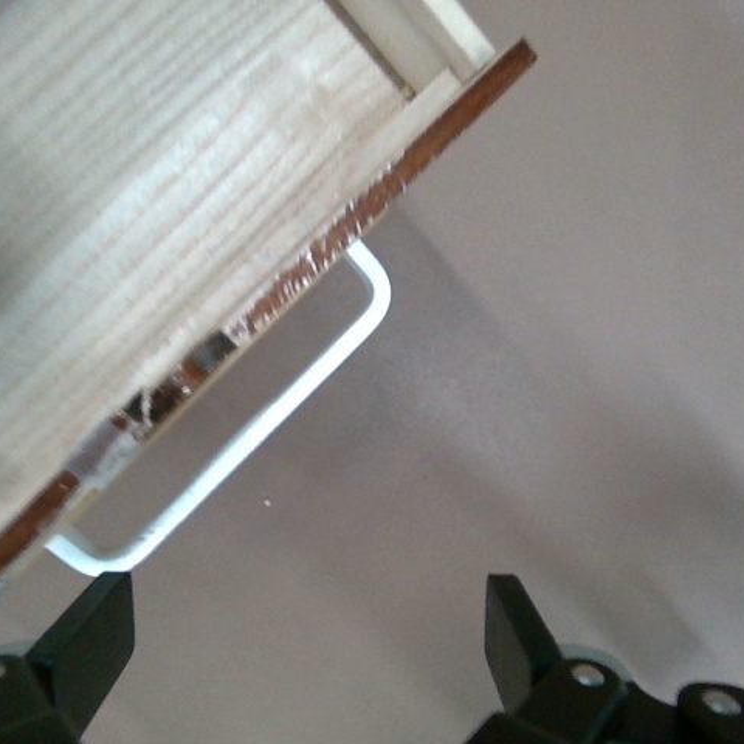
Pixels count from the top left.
Tell me whether the handle is left or right of the end effector.
left
how far ahead of the gripper tips is the handle along its axis
In centimeters, please. Just the number.
5.0
